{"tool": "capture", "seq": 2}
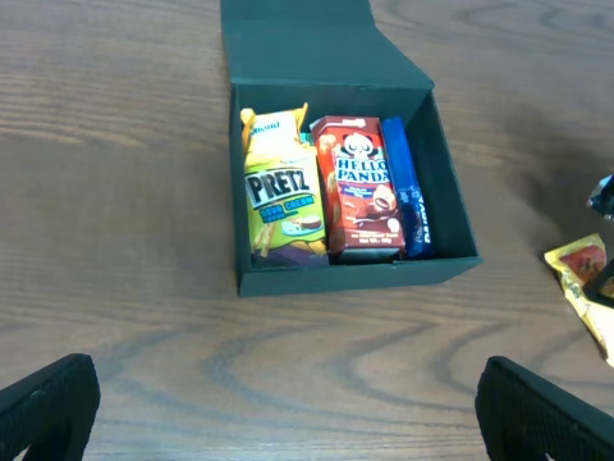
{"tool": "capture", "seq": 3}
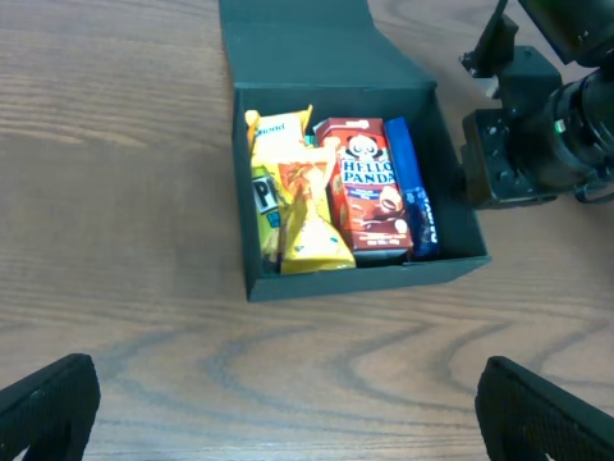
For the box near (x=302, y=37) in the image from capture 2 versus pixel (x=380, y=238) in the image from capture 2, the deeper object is the box near (x=302, y=37) in the image from capture 2.
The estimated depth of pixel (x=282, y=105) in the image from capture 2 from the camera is forty-one centimetres.
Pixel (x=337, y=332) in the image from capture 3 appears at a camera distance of thirty-nine centimetres.
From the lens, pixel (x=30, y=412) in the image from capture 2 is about seven centimetres away.
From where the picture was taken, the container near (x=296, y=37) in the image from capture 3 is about forty-nine centimetres away.
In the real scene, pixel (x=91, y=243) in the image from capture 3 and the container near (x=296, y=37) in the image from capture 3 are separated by thirty-two centimetres, point to point.
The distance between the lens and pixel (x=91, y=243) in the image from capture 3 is thirty-seven centimetres.
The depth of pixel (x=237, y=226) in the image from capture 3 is forty-one centimetres.
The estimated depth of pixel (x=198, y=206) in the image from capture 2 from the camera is forty-one centimetres.
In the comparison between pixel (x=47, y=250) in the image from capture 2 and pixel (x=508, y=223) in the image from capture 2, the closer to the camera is pixel (x=47, y=250) in the image from capture 2.
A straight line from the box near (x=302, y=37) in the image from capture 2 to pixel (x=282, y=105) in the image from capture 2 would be thirteen centimetres long.
